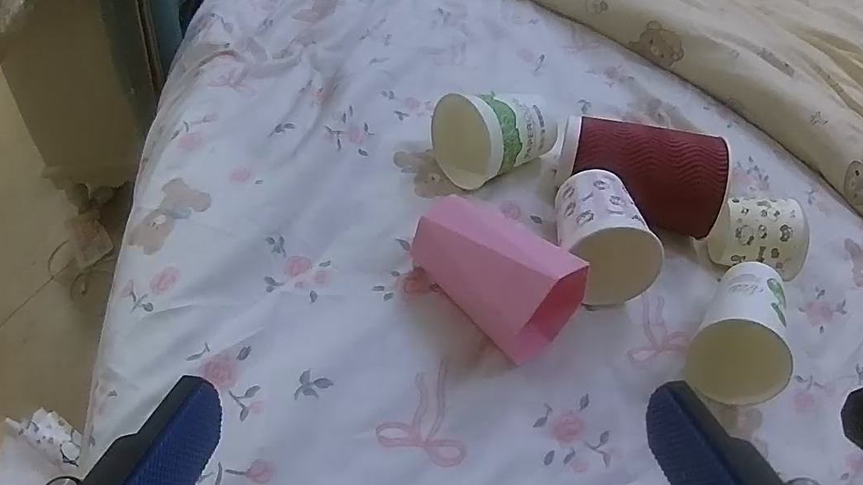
Question: Suppose someone at the camera is told the pink hexagonal cup at pixel (499, 279) is leftward of the leaf-print cup at pixel (746, 340). Were they told the truth?
Answer: yes

Question: If the goal is to get the leaf-print cup at pixel (746, 340) farther from the photo's vertical midline, should I tap its right or left side?
Answer: left

